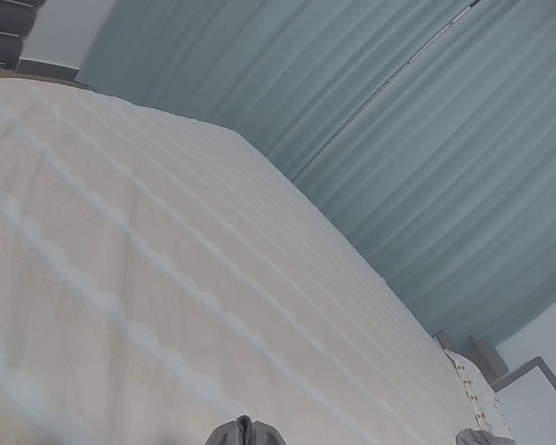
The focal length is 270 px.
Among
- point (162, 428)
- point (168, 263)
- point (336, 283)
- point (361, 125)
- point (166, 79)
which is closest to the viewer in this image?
point (162, 428)

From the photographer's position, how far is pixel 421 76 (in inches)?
47.56

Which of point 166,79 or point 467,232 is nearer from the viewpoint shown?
point 467,232

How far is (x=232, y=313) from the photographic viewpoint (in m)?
0.237

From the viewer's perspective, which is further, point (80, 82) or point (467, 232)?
point (80, 82)

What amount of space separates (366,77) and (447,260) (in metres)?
1.034

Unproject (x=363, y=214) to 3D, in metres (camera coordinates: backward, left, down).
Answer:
(-1.409, -0.441, -0.051)

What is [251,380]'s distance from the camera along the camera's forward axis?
7.44 inches

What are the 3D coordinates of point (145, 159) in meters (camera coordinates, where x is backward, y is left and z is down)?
(-0.350, 0.178, -0.093)

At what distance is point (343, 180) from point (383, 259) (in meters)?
0.476

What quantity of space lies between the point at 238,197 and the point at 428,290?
55.54 inches

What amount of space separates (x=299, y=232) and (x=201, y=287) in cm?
41.6

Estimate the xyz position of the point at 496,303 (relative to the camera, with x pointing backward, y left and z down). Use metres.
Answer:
(-1.413, -1.399, 0.423)

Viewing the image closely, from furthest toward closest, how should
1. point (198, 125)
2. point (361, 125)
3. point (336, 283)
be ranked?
point (361, 125)
point (198, 125)
point (336, 283)

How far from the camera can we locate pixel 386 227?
1404 millimetres

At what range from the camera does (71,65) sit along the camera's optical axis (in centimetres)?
147.4

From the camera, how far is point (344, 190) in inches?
55.33

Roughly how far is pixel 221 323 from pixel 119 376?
106 mm

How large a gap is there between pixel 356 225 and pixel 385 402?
45.36 inches

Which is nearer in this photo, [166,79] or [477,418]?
[477,418]

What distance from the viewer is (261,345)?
23.2 centimetres

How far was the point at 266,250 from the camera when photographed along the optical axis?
40.7cm

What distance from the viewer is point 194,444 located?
0.384ft
